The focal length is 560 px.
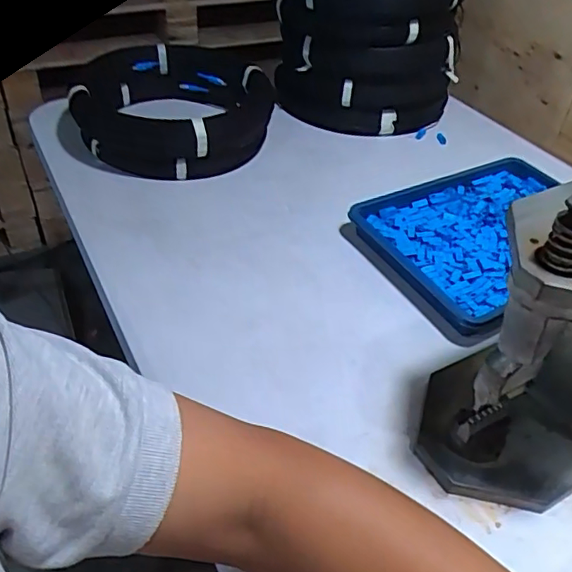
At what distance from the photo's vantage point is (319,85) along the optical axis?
89.6 cm

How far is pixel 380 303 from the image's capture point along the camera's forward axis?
64.6 cm

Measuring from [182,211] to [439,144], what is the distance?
0.47 m

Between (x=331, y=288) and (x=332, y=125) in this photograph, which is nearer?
(x=331, y=288)

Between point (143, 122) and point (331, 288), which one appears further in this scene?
point (143, 122)

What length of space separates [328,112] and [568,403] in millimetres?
587

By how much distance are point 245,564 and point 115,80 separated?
31.30 inches

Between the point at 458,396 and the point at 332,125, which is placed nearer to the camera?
the point at 458,396

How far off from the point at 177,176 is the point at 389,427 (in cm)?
46.0

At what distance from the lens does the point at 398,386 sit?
0.56 meters

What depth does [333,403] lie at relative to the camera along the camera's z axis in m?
0.56

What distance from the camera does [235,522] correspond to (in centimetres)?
31.1

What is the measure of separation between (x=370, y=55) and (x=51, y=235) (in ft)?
3.80

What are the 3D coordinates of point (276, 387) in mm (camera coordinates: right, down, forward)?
(-9, 104, 572)

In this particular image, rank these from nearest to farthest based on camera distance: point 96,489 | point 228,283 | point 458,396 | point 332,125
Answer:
point 96,489 → point 458,396 → point 228,283 → point 332,125

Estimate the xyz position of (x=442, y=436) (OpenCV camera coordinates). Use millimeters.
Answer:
(140, 135, 500)

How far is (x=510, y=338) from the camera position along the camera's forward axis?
40.6 cm

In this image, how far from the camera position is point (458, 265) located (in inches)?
26.76

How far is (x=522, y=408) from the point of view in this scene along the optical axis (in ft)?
1.75

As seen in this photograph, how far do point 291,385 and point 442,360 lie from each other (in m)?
0.16

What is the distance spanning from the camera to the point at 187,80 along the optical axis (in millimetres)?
922

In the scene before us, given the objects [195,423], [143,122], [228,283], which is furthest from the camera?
[143,122]

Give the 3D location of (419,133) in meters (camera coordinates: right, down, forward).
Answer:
(0.225, -0.258, 0.945)
